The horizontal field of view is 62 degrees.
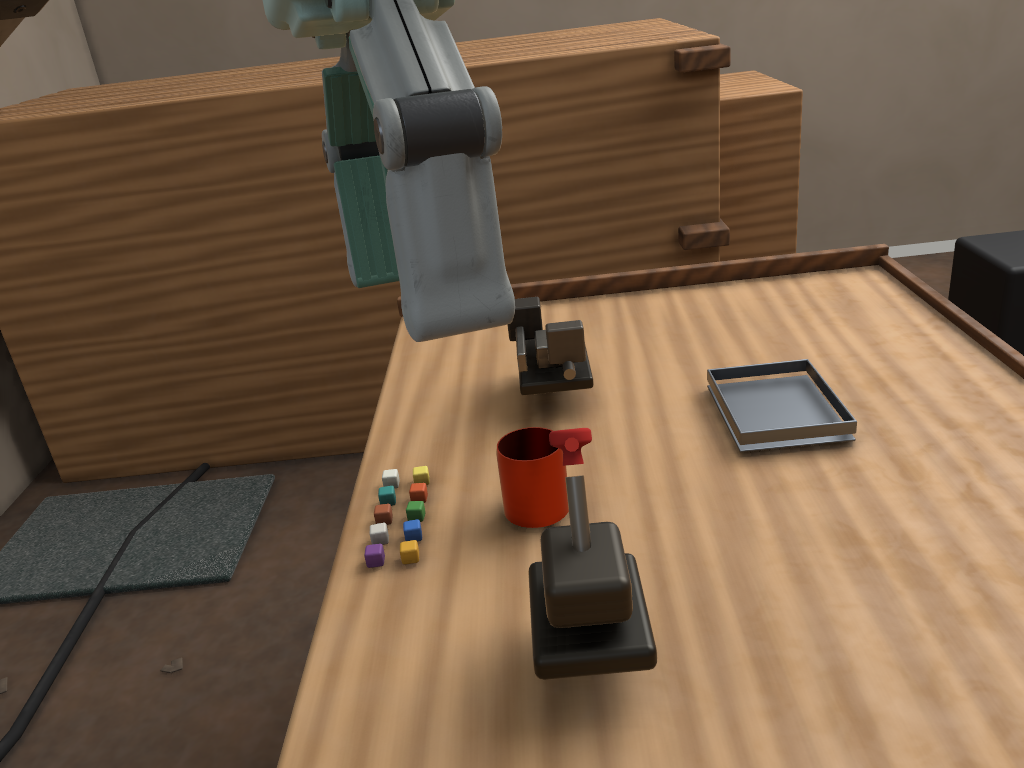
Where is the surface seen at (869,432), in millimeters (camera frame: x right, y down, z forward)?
(440, 60, 1042)

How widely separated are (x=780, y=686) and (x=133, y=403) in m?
2.38

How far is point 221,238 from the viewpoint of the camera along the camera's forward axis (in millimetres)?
2392

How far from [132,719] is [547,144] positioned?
5.596 ft

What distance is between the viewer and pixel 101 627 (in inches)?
81.93

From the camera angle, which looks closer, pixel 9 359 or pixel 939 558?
pixel 939 558

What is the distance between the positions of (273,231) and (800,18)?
2384mm

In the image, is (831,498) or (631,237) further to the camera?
(631,237)

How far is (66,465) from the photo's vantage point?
2714 millimetres

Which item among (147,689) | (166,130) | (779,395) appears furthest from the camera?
(166,130)

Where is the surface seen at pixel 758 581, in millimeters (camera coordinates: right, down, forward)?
(240, 192, 824)

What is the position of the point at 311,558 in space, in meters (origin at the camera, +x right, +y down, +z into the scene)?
(-0.531, 0.462, 2.239)

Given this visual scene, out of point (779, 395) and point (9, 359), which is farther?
point (9, 359)

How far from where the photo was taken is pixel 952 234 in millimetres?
3865

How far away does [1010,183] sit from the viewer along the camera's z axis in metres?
3.77

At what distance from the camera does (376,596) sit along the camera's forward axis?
2.844 ft

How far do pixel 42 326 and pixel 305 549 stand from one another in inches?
41.68

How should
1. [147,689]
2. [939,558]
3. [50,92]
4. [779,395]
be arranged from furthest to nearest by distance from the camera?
[50,92]
[147,689]
[779,395]
[939,558]

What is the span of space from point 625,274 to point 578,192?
869mm

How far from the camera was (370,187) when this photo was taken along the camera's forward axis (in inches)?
11.54

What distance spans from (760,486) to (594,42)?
1823 millimetres

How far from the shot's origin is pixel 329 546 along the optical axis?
2.28 meters

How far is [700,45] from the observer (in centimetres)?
218.5
